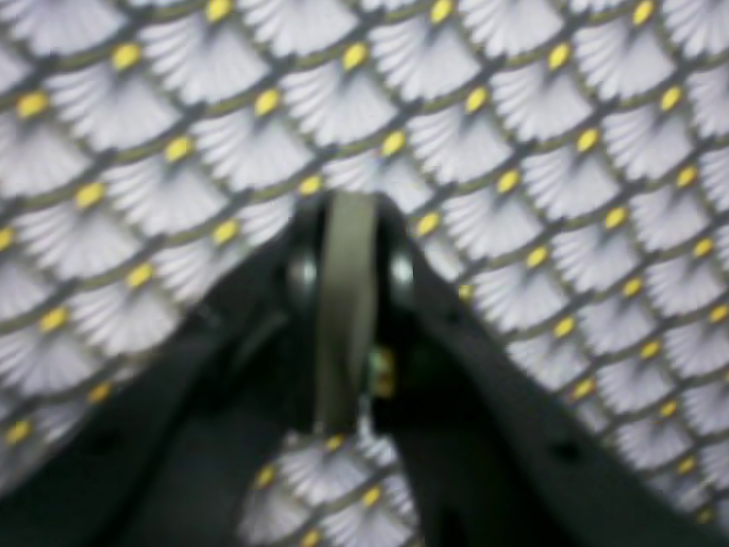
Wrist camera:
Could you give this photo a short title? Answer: Gripper Over Patterned Surface
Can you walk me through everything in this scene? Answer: A dark, out-of-focus gripper reaches in from the bottom of the frame, with a pale greenish-grey strip at its centre. Behind it is a surface covered in a repeating pattern of white fan shapes, each with a yellow spot, set against dark lines. The whole view is rather blurry.
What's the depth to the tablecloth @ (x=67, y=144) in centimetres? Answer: 15.4cm
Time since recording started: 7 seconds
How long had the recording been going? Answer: It had been going for 7 seconds.
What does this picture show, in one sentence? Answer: It shows a blurry dark gripper with a pale upright strip in the middle, in front of a surface patterned with white fans and yellow dots.
